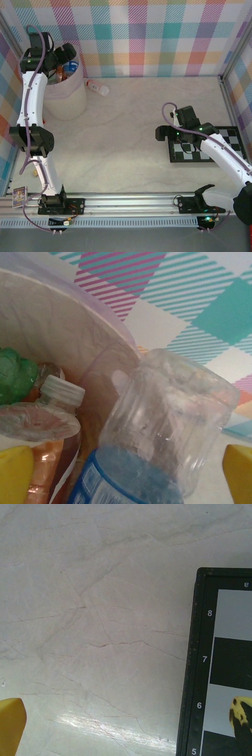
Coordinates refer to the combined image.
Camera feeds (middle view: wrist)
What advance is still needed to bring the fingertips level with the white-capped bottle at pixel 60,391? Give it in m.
0.086 meters
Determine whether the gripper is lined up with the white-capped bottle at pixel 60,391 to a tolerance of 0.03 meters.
no
